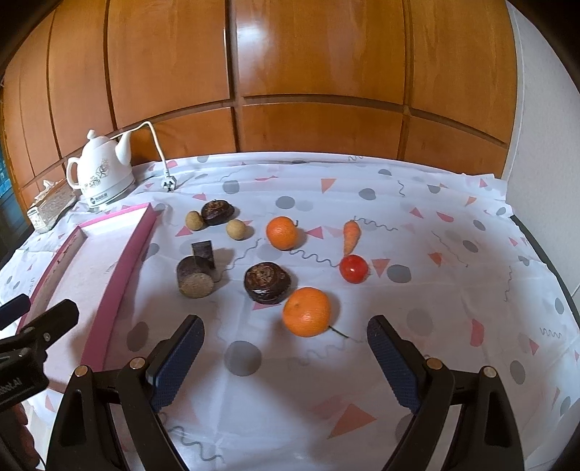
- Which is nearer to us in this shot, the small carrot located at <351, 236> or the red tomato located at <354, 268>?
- The red tomato.
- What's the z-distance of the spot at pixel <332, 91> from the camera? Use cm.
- 39.7 cm, roughly.
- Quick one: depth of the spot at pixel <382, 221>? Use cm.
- It's 31.2 cm away.
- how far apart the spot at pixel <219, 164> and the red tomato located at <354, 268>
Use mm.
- Roughly 391 mm.
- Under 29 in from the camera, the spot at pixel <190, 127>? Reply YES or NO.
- YES
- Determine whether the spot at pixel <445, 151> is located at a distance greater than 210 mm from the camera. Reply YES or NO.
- YES
